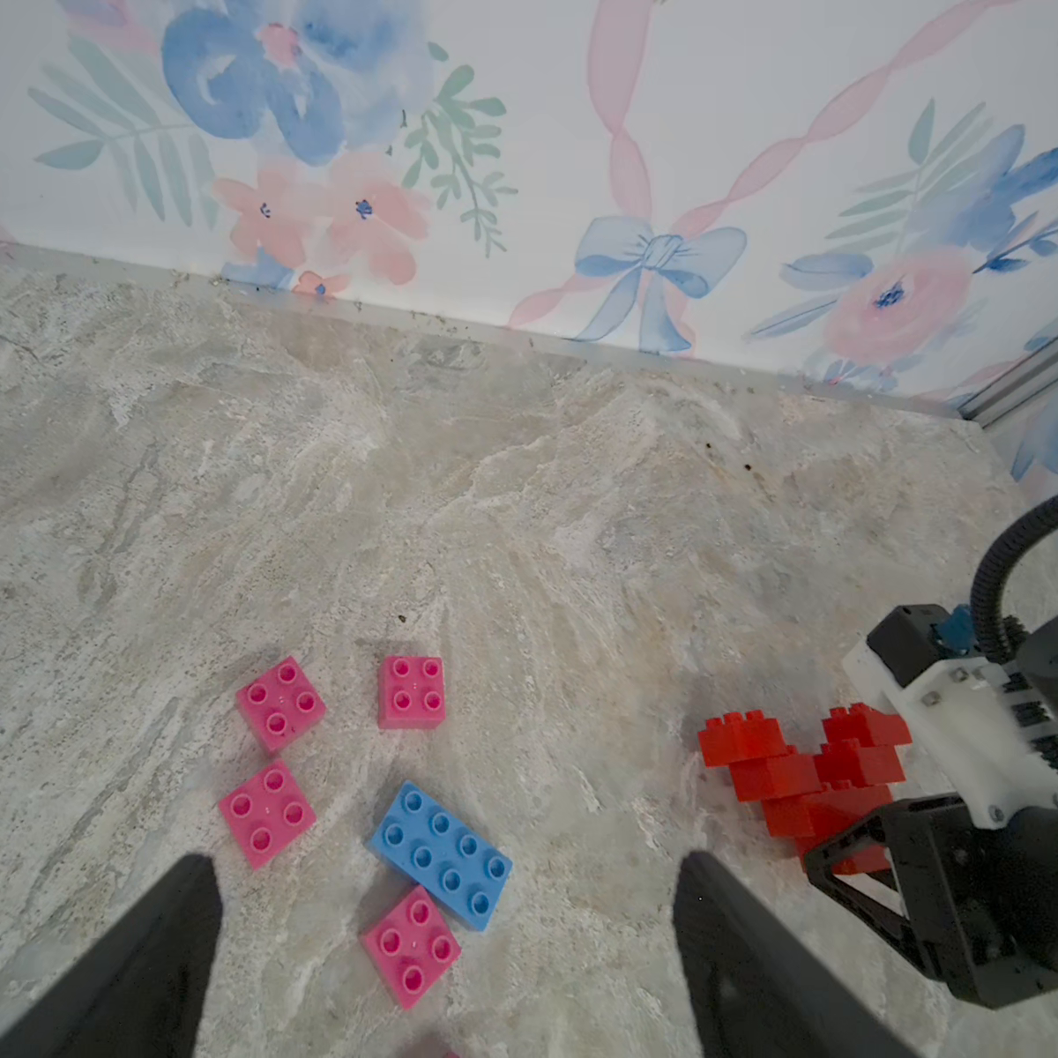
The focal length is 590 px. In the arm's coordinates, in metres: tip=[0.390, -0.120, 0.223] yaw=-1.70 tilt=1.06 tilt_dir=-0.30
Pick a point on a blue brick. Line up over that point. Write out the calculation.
Blue brick: at (440, 866)
Where the gripper would land: (310, 916)
Gap right in the picture ~ 0.054 m
Gap up in the picture ~ 0.019 m
Picture right, in the arm's axes = (cos(yaw), sin(yaw)) = (cos(-1.70), sin(-1.70)) = (-0.129, -0.992)
Picture up, in the arm's axes = (-sin(yaw), cos(yaw)) = (0.992, -0.129)
Move = gap right * picture right + gap up * picture up = 0.054 * (-0.129, -0.992) + 0.019 * (0.992, -0.129) = (0.012, -0.056) m
Goal = tip + move = (0.390, -0.120) + (0.012, -0.056) = (0.402, -0.176) m
Length of the move = sqrt(0.012**2 + (-0.056)**2) = 0.057 m
Already lined up (within 0.02 m)? 0.057 >= 0.02, so no
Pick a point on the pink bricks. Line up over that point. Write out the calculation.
Pink bricks: at (281, 703)
Where the gripper would land: (310, 916)
Gap right in the picture ~ -0.026 m
Gap up in the picture ~ 0.082 m
Picture right, in the arm's axes = (cos(yaw), sin(yaw)) = (cos(-1.70), sin(-1.70)) = (-0.129, -0.992)
Picture up, in the arm's axes = (-sin(yaw), cos(yaw)) = (0.992, -0.129)
Move = gap right * picture right + gap up * picture up = -0.026 * (-0.129, -0.992) + 0.082 * (0.992, -0.129) = (0.085, 0.015) m
Goal = tip + move = (0.390, -0.120) + (0.085, 0.015) = (0.475, -0.105) m
Length of the move = sqrt(0.085**2 + 0.015**2) = 0.086 m
Already lined up (within 0.02 m)? 0.086 >= 0.02, so no
